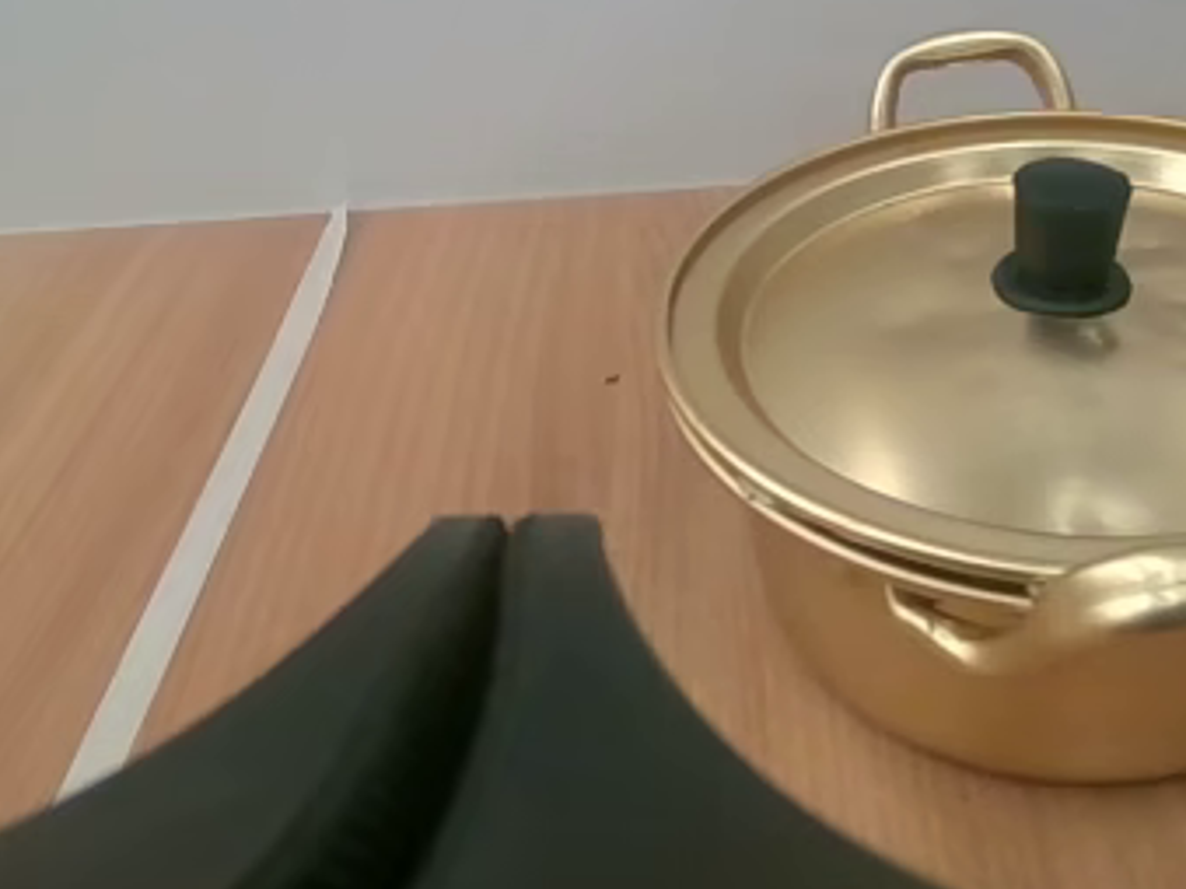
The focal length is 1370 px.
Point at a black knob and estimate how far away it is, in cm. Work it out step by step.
Location: (1068, 204)
Edges: (1060, 313), (1065, 159)
Size in pixels = sqrt((1065 - 1060)^2 + (313 - 159)^2) = 154 px
Physical size: about 3.1 cm
Depth = focal length * physical size / size in pixels = 1370 * 3.1 / 154 = 27.6 cm
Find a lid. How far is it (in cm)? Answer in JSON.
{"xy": [1009, 344], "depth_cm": 26.7}
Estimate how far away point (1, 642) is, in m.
0.328
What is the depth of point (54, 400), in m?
0.419
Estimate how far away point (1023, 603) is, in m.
0.214
